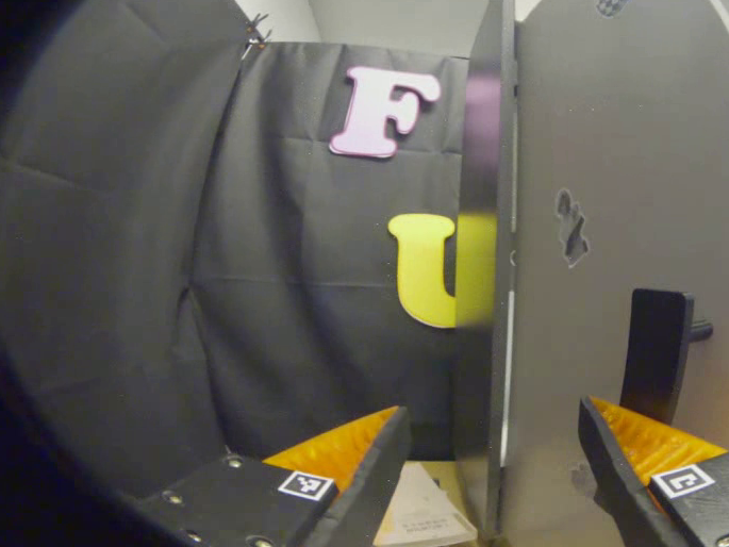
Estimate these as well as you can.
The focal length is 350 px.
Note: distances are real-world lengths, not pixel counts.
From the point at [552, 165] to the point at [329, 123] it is 0.790 m.
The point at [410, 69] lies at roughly 0.924 m from the camera.
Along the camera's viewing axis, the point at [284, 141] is 0.871 m out.
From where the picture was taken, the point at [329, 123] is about 0.892 m away.
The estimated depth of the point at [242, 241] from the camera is 0.841 m.
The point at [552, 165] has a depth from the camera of 0.252 m.
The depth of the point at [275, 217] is 0.859 m.
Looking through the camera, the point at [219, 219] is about 0.834 m away.
